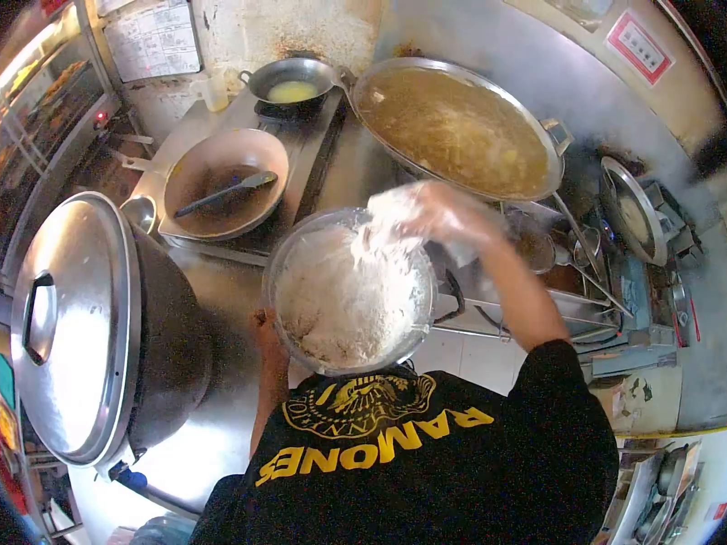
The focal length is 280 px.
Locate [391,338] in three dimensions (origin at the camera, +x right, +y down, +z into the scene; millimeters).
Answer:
(68, 161, 670)

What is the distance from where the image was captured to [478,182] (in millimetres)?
526

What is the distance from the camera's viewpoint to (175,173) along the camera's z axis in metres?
0.520

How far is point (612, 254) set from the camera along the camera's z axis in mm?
802

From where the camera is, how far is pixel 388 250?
0.400 metres

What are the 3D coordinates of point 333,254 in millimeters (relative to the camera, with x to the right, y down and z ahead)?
(-76, -45, 699)

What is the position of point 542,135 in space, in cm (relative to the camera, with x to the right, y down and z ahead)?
(52.6, -40.4, 62.7)

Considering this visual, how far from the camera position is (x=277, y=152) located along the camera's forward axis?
597mm

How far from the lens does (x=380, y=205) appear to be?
0.378m

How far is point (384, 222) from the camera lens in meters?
0.382

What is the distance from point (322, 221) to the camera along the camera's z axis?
2.083 ft

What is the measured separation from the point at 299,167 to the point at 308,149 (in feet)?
0.243

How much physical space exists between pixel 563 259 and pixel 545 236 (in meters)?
0.111

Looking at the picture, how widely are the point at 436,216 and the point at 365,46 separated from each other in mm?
780

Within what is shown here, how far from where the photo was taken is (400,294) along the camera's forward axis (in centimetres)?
70.8
